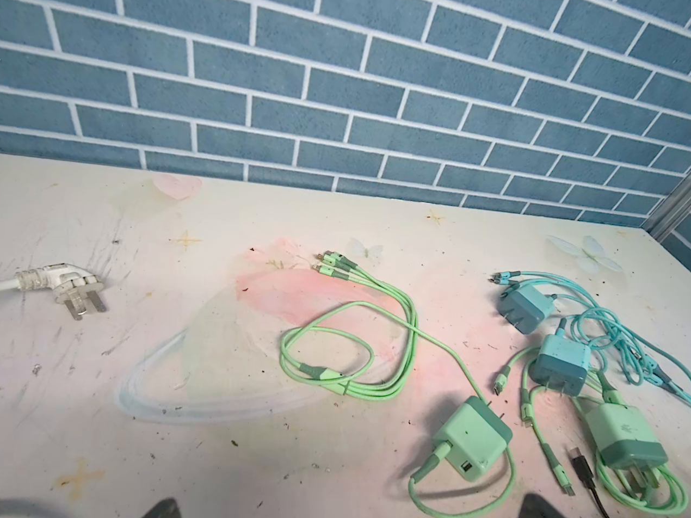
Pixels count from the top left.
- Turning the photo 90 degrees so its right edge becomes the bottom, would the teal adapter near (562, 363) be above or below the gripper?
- Below.
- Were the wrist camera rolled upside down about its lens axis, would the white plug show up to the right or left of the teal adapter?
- Right.
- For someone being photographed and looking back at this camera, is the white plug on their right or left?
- Right.
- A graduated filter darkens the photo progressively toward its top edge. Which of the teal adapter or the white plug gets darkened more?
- The white plug.
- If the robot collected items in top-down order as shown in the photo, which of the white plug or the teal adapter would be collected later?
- The teal adapter.
